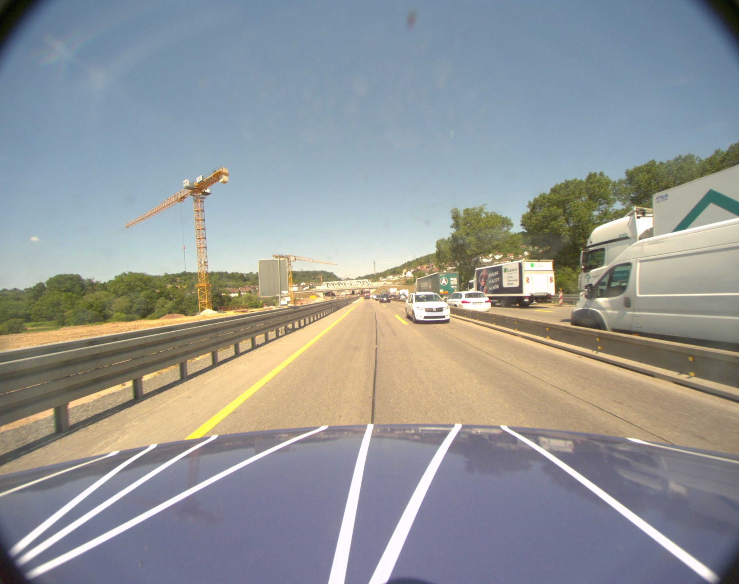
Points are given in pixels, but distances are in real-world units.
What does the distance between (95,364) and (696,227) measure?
12456 mm

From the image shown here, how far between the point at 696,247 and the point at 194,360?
30.3 ft

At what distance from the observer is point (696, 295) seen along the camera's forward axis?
414 cm

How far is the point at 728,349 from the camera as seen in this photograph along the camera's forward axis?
12.4 ft

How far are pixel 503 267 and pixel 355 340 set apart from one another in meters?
16.7

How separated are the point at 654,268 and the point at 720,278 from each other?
96 cm

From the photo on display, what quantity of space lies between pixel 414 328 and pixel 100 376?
9.71 metres

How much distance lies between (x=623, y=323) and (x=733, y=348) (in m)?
1.65

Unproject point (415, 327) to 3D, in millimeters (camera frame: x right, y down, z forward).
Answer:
(2053, 1501, 11955)

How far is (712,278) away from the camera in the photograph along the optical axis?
13.0 ft

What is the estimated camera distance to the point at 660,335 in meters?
4.66

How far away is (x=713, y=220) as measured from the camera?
20.2ft

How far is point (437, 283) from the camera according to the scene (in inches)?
1272

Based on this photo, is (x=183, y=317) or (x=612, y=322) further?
(x=183, y=317)

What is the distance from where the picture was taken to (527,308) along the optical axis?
20.2 meters

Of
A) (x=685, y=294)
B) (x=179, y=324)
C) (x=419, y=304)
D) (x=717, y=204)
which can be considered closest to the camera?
(x=685, y=294)

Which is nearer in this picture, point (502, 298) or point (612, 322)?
point (612, 322)

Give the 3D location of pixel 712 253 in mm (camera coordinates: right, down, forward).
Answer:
(5235, -636, 3979)

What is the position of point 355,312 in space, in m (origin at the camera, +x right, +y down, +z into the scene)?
(-1.29, 1.52, 22.21)

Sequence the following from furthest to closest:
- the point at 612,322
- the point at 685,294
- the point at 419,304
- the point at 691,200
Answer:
the point at 419,304, the point at 691,200, the point at 612,322, the point at 685,294

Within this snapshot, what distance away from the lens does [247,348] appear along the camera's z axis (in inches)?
352

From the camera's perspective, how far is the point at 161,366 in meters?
4.56

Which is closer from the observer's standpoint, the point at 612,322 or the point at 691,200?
the point at 612,322
